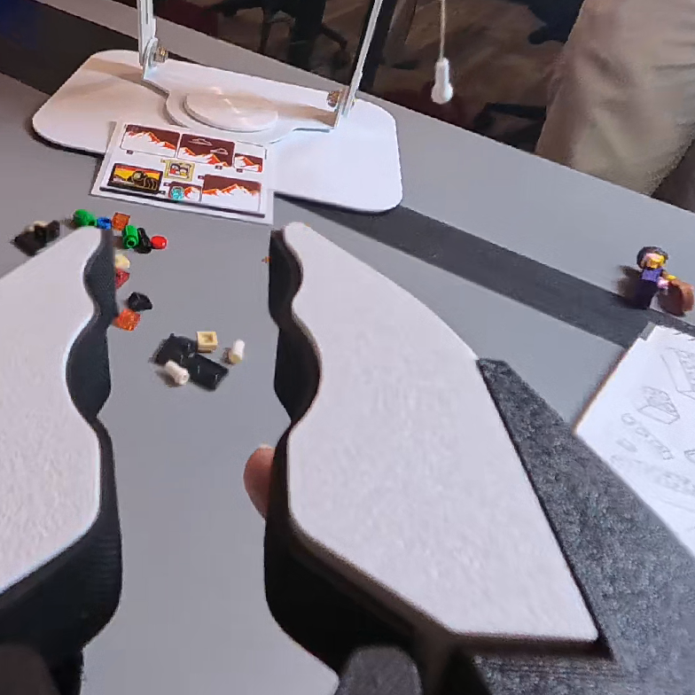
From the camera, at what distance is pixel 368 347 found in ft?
0.33

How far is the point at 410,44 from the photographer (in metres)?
3.17

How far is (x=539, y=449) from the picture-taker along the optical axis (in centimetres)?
8.9

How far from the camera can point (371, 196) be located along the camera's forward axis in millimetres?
421

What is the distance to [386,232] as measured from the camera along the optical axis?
15.80 inches

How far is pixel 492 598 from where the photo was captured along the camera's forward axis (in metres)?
0.07

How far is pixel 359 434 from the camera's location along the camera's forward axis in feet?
0.28
